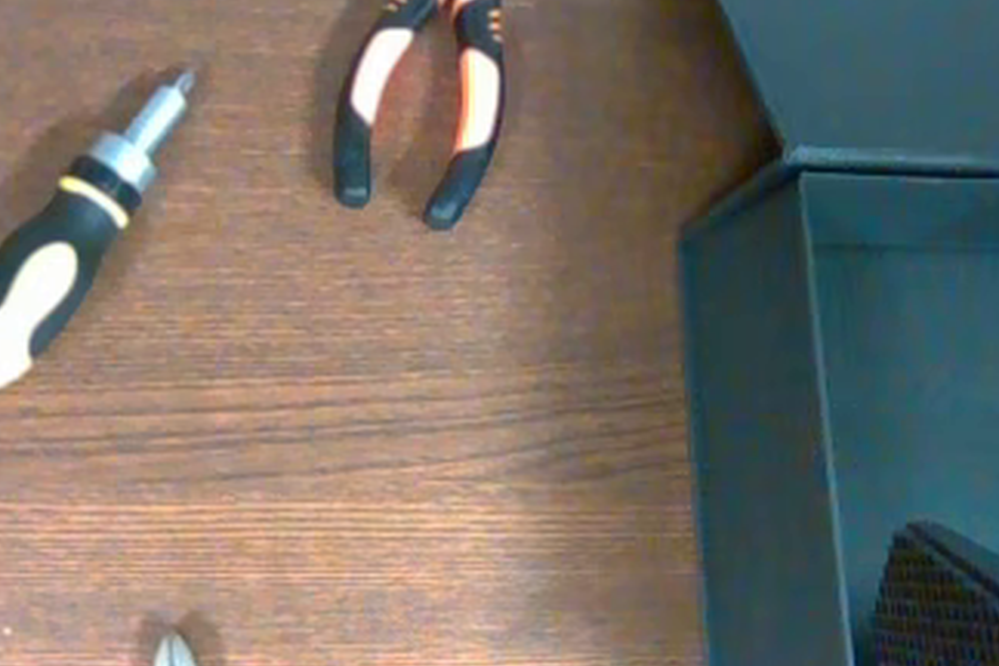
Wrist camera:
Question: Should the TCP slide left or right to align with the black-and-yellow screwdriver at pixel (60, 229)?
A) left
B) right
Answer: A) left

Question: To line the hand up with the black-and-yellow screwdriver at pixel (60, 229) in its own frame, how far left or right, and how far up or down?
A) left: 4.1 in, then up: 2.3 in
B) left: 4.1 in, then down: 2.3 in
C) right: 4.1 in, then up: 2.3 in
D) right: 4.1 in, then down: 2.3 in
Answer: B) left: 4.1 in, then down: 2.3 in

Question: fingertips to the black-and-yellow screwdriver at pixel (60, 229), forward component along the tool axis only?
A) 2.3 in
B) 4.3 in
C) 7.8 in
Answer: C) 7.8 in

